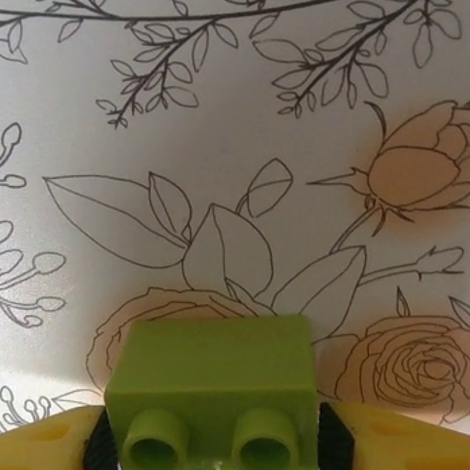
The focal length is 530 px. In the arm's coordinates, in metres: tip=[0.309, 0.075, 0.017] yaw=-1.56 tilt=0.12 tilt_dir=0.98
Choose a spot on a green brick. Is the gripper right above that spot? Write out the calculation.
Green brick: at (198, 387)
Going straight down, the gripper lands at: (219, 428)
Gap right in the picture ≈ -0.002 m
Gap up in the picture ≈ 0.017 m
Picture right, in the arm's axes = (cos(yaw), sin(yaw)) = (cos(-1.56), sin(-1.56)) = (0.011, -1.000)
Picture up, in the arm's axes = (-sin(yaw), cos(yaw)) = (1.000, 0.011)
Move = gap right * picture right + gap up * picture up = -0.002 * (0.011, -1.000) + 0.017 * (1.000, 0.011) = (0.017, 0.002) m
New position = tip + move = (0.309, 0.075) + (0.017, 0.002) = (0.326, 0.077) m
Distance to move = sqrt(0.017^2 + 0.002^2) = 0.017 m
Lined up (within 0.02 m)? 0.017 < 0.02, so yes
